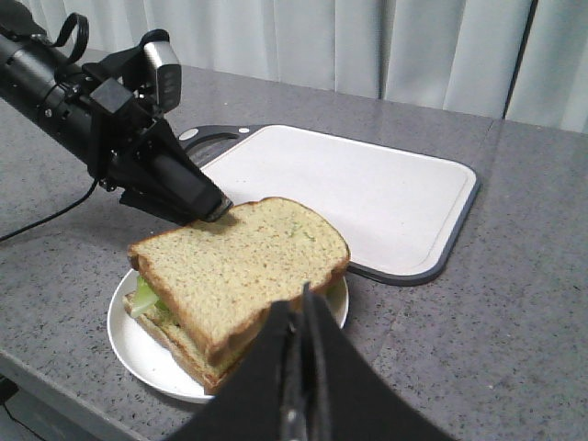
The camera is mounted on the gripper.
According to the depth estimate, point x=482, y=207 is 49.1cm from the camera.
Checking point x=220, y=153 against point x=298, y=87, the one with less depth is point x=220, y=153.
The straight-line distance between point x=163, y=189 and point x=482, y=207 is 33.8cm.
